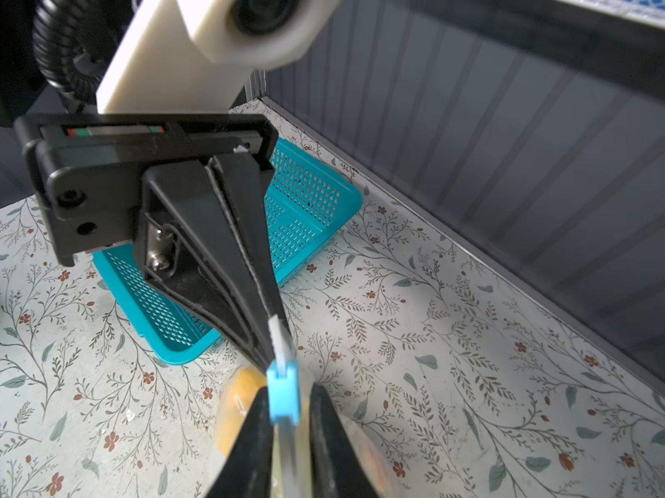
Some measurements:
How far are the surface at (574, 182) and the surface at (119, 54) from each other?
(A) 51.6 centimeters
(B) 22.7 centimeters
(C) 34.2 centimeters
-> (A)
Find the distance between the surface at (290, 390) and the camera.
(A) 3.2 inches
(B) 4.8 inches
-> (A)
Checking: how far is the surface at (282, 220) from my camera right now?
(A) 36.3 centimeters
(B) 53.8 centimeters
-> (B)
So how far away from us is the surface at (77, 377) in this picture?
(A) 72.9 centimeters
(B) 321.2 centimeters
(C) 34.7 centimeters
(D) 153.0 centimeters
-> (C)
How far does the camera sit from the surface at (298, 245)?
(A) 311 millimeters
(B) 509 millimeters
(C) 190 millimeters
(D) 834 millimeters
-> (B)
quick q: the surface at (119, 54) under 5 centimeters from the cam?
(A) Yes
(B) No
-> (B)
